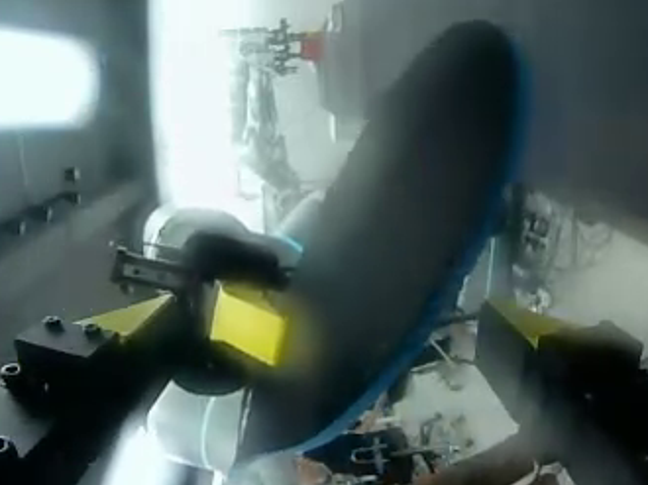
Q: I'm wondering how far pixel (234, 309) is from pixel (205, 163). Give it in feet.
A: The distance is about 15.0 ft.
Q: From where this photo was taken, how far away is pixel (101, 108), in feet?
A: It's 12.7 ft away.
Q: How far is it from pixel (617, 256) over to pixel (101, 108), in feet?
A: roughly 15.1 ft
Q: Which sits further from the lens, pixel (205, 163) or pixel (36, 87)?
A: Pixel (205, 163), it's more distant.
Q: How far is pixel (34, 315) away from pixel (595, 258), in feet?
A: approx 12.4 ft
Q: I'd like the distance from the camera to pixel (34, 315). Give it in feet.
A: About 9.3 ft.
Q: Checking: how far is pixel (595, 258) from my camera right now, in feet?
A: Approximately 4.4 ft.
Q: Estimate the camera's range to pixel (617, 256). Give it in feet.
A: Roughly 4.0 ft.
